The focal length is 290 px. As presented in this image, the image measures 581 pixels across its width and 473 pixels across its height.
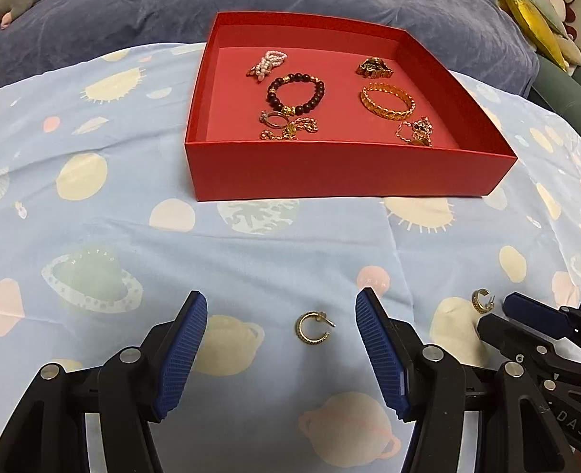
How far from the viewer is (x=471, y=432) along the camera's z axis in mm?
123

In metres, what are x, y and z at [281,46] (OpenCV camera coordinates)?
(-0.010, -0.228, 0.303)

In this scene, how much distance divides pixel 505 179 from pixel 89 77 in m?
0.47

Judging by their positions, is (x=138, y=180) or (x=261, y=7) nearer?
(x=138, y=180)

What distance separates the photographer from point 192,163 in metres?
0.15

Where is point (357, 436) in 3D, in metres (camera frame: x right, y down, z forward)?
(0.034, 0.101, 0.121)

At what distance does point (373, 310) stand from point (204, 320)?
0.220 feet

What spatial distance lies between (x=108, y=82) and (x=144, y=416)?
31.7 centimetres

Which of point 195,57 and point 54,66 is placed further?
point 54,66

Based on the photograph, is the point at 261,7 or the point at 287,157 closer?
the point at 287,157

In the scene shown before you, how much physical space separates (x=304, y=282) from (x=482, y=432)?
11.9cm

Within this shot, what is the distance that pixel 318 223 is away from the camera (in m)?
0.18

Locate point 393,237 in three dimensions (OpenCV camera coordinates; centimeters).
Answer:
(6.8, 0.1, 18.6)

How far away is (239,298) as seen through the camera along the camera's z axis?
0.15 m

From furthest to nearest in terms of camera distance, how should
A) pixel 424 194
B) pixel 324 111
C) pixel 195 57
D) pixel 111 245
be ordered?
pixel 195 57, pixel 324 111, pixel 424 194, pixel 111 245

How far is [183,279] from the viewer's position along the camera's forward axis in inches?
6.01

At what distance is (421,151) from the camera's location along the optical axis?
164 millimetres

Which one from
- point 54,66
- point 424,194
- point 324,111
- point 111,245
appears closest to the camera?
point 111,245

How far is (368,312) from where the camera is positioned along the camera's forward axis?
4.17 inches

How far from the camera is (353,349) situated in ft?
0.48

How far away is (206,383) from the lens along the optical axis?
0.417ft

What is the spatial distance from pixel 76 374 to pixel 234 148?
0.13 m

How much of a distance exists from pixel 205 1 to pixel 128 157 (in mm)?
624
